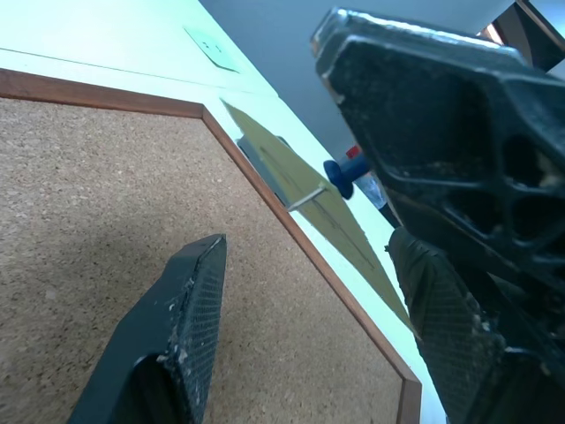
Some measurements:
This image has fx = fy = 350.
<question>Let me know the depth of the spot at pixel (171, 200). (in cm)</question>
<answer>20</answer>
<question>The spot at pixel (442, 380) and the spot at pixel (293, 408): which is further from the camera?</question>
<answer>spot at pixel (293, 408)</answer>
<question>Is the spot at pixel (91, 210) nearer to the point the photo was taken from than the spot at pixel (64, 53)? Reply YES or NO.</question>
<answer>YES</answer>
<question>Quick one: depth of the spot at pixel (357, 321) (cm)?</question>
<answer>27</answer>
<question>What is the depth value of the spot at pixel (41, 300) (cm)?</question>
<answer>12</answer>
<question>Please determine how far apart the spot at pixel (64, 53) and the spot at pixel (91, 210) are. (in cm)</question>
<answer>15</answer>
